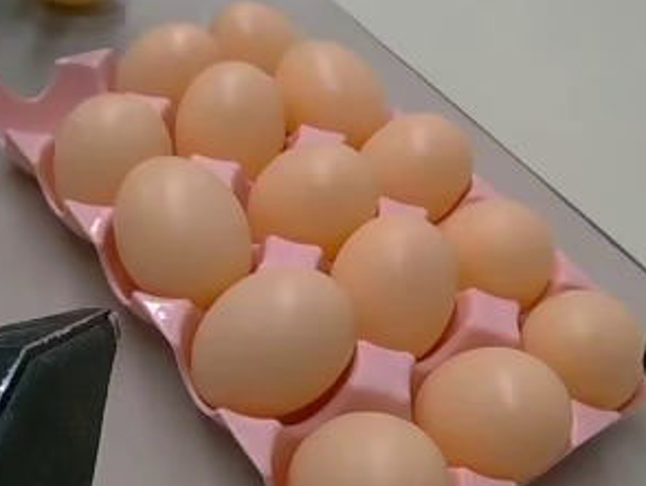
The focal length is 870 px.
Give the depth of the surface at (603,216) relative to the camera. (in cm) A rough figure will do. Close to 37 cm.
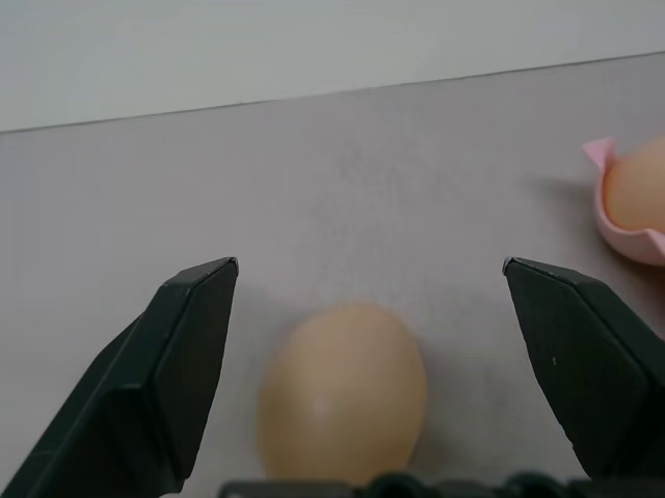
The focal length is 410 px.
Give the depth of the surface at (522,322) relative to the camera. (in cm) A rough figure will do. Close to 9 cm.
